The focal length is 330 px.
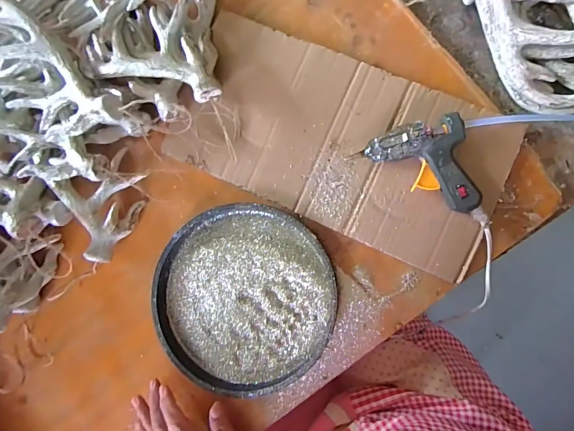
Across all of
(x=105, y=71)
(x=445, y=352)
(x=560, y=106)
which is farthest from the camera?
(x=445, y=352)

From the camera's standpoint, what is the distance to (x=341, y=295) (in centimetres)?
41.6

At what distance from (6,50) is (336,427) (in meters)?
0.64

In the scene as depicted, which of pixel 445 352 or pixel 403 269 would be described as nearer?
pixel 403 269

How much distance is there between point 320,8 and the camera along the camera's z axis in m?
0.44

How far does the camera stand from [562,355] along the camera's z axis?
36.04 inches

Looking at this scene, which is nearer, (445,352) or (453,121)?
(453,121)

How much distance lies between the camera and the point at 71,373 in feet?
1.62

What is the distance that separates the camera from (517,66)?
14.45 inches

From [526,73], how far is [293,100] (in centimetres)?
28.2

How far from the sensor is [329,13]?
435 millimetres

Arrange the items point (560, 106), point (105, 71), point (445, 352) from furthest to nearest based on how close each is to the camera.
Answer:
point (445, 352) → point (105, 71) → point (560, 106)

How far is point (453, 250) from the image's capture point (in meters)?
0.38

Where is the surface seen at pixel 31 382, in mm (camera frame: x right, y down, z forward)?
(-353, 233, 502)

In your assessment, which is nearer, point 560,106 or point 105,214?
point 560,106

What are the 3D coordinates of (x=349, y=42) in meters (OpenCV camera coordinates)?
(0.083, -0.226, 0.427)

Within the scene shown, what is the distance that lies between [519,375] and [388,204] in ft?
3.17

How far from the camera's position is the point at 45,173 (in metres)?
0.42

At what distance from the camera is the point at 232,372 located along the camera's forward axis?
0.43 m

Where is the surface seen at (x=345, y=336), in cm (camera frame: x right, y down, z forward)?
(7.5, 15.2, 41.1)

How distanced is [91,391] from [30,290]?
160 mm

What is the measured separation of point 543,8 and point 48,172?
636 millimetres

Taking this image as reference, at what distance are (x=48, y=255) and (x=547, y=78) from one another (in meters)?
0.68
